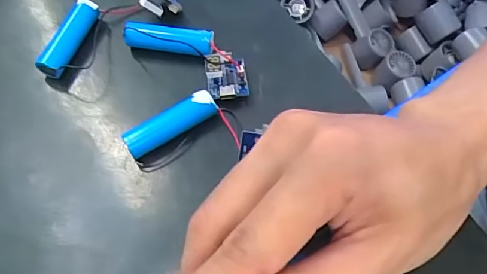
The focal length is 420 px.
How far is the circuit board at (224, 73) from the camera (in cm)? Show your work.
Edge pixels: (217, 53), (217, 99)
Physical size ≈ 2.6 cm
Apparent size = 99 - 53 = 46 px
Distance = focal length · physical size / apparent size = 420 · 2.6 / 46 = 23.7 cm
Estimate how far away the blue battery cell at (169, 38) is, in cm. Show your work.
Edge pixels: (123, 33), (210, 44)
Physical size ≈ 5.0 cm
Apparent size = √((210 - 123)² + (44 - 33)²) = 88 px
Distance = focal length · physical size / apparent size = 420 · 5.0 / 88 = 23.9 cm
